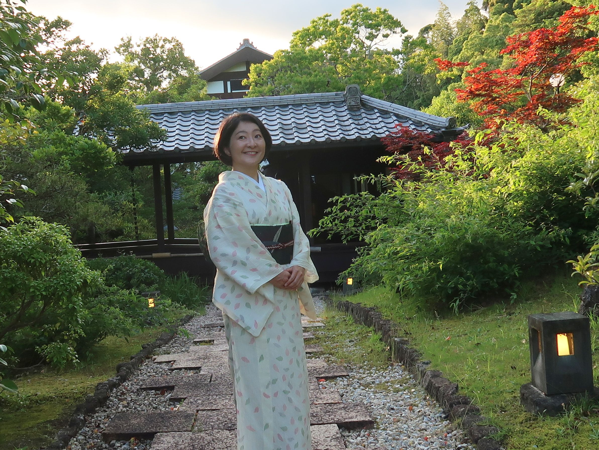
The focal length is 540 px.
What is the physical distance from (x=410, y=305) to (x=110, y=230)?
435 inches

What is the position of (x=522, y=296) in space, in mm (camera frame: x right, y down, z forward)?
(2210, 709, 5383)

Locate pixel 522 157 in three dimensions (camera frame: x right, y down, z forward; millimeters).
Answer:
(2445, -742, 5949)

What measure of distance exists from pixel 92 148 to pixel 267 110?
589 cm

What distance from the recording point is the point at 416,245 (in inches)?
217

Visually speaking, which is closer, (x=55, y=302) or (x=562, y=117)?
(x=55, y=302)

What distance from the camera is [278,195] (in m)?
2.98

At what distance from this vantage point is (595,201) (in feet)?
11.5

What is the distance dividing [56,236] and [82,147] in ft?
8.33

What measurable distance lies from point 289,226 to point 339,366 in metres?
2.48

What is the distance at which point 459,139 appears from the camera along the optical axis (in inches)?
369

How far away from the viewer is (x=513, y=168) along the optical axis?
563 centimetres

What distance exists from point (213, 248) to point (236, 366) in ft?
1.98

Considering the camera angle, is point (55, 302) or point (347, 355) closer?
point (55, 302)

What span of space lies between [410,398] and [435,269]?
1881 millimetres

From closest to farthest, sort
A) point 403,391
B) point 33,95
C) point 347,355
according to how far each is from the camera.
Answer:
point 33,95 < point 403,391 < point 347,355

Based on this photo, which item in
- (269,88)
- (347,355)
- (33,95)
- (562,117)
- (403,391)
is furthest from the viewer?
(269,88)

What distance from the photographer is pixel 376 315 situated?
251 inches

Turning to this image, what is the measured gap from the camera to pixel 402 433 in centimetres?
347

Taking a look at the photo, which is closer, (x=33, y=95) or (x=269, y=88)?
(x=33, y=95)

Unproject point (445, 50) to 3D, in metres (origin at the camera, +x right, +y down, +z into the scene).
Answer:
(7.96, -9.49, 29.59)

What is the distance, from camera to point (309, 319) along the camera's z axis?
770 centimetres

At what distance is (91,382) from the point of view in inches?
187
